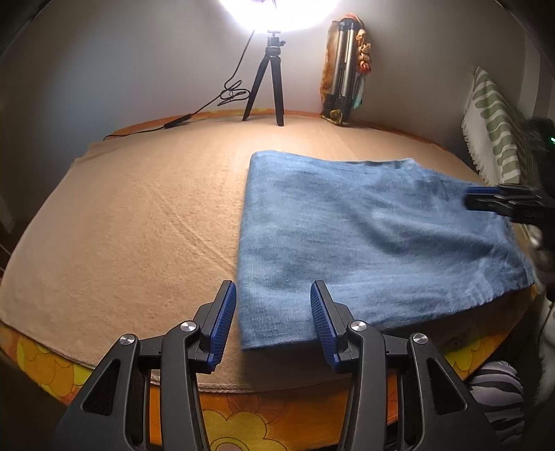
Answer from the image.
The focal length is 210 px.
<question>In terms of depth, which comes first from the camera: the spot at 101,187 or the spot at 183,264?</question>
<answer>The spot at 183,264</answer>
<question>In terms of depth, which comes first from the camera: the spot at 141,220 or the spot at 292,74?</question>
<answer>The spot at 141,220</answer>
<question>In terms of depth, which comes first from the camera: the spot at 405,125 or the spot at 197,116?</question>
<answer>The spot at 197,116</answer>
<question>What is the Euclidean distance between the spot at 183,264 and the spot at 110,124? Report lengths in centimeters.</question>
<answer>About 49.6 cm</answer>
<question>Tell me the distance from the viewpoint to the spot at 110,124. Report lengths in centimeters.</question>
<answer>About 37.2 cm</answer>
<question>What's the distance between the spot at 141,220 and the spot at 405,125? Report lengths in centimeters.</question>
<answer>About 74.5 cm</answer>
<question>Can you measure the spot at 101,187 to the spot at 197,116? Report lengths in centimeters.</question>
<answer>About 28.1 cm</answer>
